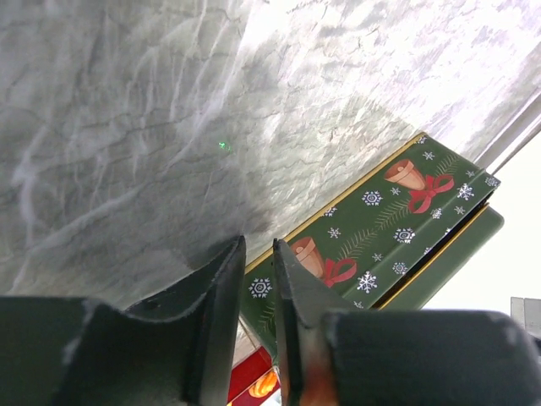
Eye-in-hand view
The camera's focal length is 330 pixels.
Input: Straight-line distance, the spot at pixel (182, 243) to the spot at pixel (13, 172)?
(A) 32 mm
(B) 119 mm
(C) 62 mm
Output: (C) 62 mm
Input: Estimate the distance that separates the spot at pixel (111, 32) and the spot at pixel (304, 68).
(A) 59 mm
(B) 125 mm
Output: (A) 59 mm
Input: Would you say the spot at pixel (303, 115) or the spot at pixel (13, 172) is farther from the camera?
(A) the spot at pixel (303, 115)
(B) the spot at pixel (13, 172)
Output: (A) the spot at pixel (303, 115)
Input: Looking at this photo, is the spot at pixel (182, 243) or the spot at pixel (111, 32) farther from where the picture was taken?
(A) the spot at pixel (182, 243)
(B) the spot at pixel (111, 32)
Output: (A) the spot at pixel (182, 243)
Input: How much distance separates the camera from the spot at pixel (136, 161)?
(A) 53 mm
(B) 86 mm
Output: (B) 86 mm
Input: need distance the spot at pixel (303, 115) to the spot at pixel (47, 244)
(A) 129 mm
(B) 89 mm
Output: (B) 89 mm
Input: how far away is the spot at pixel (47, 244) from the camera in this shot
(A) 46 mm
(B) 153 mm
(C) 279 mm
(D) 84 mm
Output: (D) 84 mm
